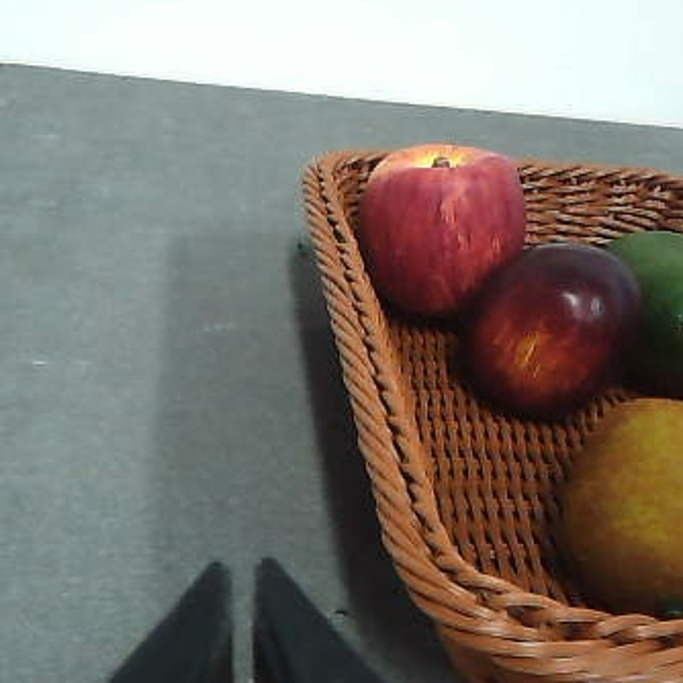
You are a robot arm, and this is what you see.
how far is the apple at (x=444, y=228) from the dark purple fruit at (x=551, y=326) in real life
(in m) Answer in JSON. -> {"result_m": 0.065}
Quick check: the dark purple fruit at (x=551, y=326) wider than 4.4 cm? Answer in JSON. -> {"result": true}
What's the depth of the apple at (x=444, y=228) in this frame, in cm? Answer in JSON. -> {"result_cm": 36.7}
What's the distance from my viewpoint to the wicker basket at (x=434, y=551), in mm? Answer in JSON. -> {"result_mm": 216}
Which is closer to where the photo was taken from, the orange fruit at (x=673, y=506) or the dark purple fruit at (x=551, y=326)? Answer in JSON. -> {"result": "orange fruit"}
